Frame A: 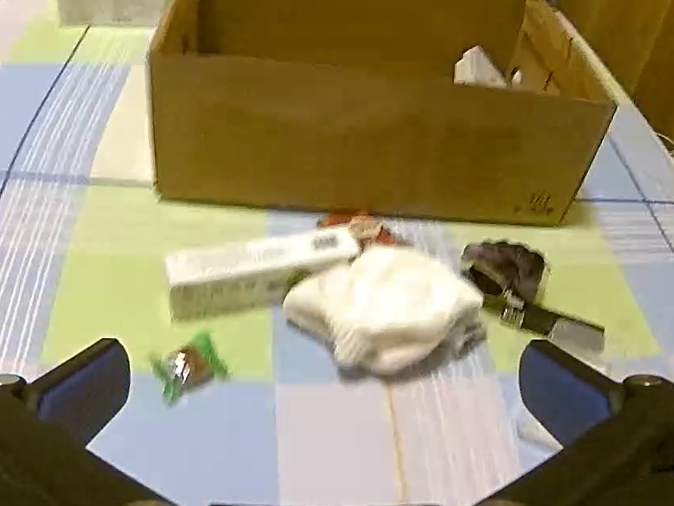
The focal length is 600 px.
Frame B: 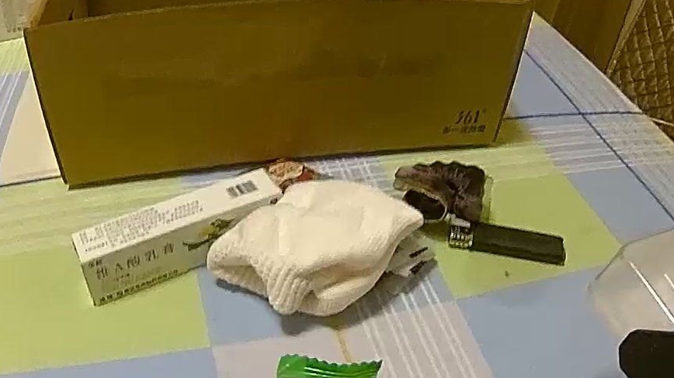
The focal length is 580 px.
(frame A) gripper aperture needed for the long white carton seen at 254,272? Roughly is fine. I'd put it at 4 cm.
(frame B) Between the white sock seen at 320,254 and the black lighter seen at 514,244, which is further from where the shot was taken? Looks like the black lighter.
